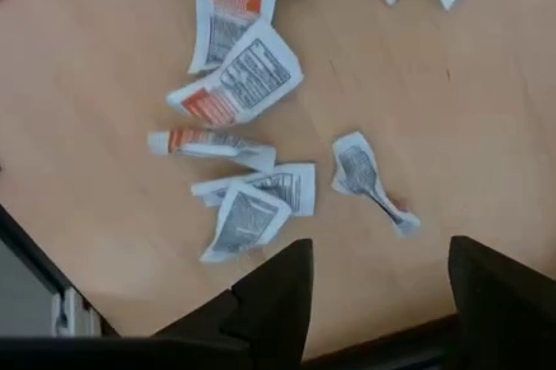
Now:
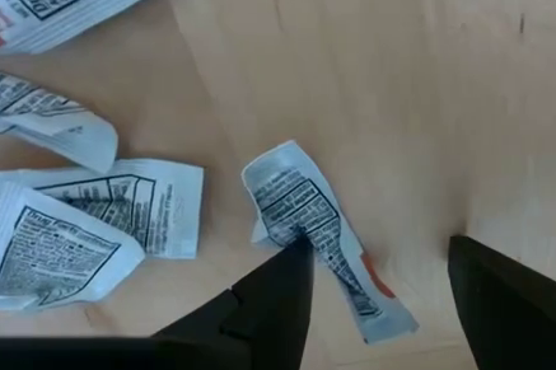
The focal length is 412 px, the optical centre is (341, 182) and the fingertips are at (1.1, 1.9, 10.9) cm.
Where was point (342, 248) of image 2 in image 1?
[377, 189]
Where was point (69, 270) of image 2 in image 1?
[253, 227]
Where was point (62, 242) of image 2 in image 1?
[252, 210]
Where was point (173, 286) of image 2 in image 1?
[302, 234]
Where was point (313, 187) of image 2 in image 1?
[365, 155]
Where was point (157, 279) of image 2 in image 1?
[293, 228]
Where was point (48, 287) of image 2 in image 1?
[241, 242]
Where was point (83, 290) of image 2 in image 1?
[257, 241]
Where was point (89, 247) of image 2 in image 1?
[264, 211]
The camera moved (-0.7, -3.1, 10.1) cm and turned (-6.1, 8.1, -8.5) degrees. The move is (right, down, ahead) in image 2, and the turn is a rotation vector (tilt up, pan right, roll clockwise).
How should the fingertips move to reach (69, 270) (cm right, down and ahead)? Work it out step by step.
In image 1: (253, 227)
Lens distortion: small
Corrected for the turn = (253, 227) rotated by (6.1, -8.1, 8.5) degrees = (188, 166)
Shift in x = 188 - 69 = 119 px
Pixels from centre = 188 - 341 = -153 px
Depth = (focal length * move right - pixels from centre * move ahead) / shift = (412 * (-0.7) - (-153) * 10.1) / 119 = (-288.4 - (-1545.3)) / 119 = 1256.9 / 119 = 10.6 cm
Right of the camera = (x - centre x) * depth / focal length = (69 - 341) * 10.6 / 412 = -7.0 cm
Down from the camera = (y - centre y) * depth / focal length = (270 - 182) * 10.6 / 412 = 2.3 cm
Offset = (right, down, depth) - fingertips = (-7.0, 2.3, 10.6) - (1.1, 1.9, 10.9) = (-8.1, 0.4, -0.3) cm
Between the fingers? no
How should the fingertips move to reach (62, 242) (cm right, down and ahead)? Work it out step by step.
In image 1: (252, 210)
Lens distortion: small
Corrected for the turn = (252, 210) rotated by (6.1, -8.1, 8.5) degrees = (189, 148)
Shift in x = 189 - 62 = 127 px
Pixels from centre = 189 - 341 = -152 px
Depth = (focal length * move right - pixels from centre * move ahead) / shift = (412 * (-0.7) - (-152) * 10.1) / 127 = (-288.4 - (-1535.2)) / 127 = 1246.8 / 127 = 9.8 cm
Right of the camera = (x - centre x) * depth / focal length = (62 - 341) * 9.8 / 412 = -6.6 cm
Down from the camera = (y - centre y) * depth / focal length = (242 - 182) * 9.8 / 412 = 1.4 cm
Offset = (right, down, depth) - fingertips = (-6.6, 1.4, 9.8) - (1.1, 1.9, 10.9) = (-7.7, -0.5, -1.1) cm
Between the fingers? no
